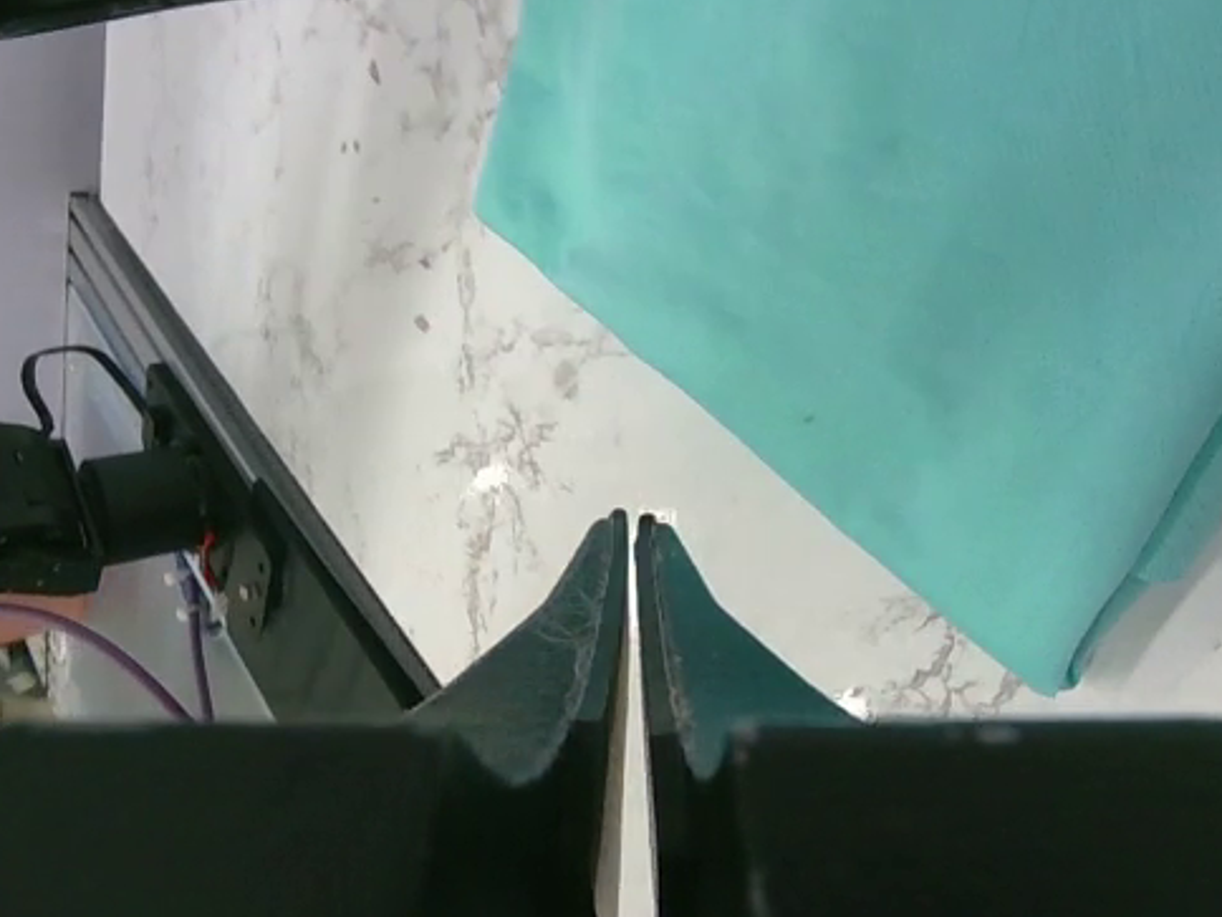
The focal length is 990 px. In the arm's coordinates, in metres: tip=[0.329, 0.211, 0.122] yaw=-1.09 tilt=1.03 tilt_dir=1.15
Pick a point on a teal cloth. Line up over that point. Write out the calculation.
Teal cloth: at (988, 140)
Going straight down, the gripper lands at: (938, 464)
Offset right in the picture ≈ 0.010 m
Offset up in the picture ≈ 0.067 m
Picture right, in the arm's axes = (cos(yaw), sin(yaw)) = (cos(-1.09), sin(-1.09)) = (0.462, -0.887)
Picture up, in the arm's axes = (-sin(yaw), cos(yaw)) = (0.887, 0.462)
Move = offset right · picture right + offset up · picture up = 0.010 · (0.462, -0.887) + 0.067 · (0.887, 0.462) = (0.064, 0.022) m
Target = tip + move = (0.329, 0.211) + (0.064, 0.022) = (0.393, 0.233) m
Distance to move = √(0.064² + 0.022²) = 0.068 m
Already lined up (within 0.02 m)? 0.068 ≥ 0.02, so no
